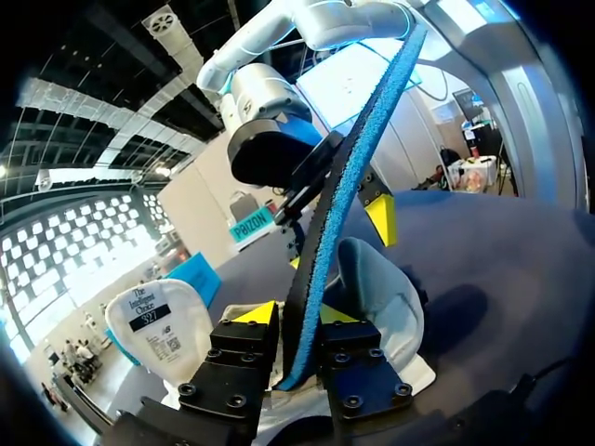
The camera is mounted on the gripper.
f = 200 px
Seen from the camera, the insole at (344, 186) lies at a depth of 2.6 in.
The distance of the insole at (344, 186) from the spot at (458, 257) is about 8.4 in.
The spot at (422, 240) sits 9.9 in from the camera.
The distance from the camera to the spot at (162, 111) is 147.5 in.
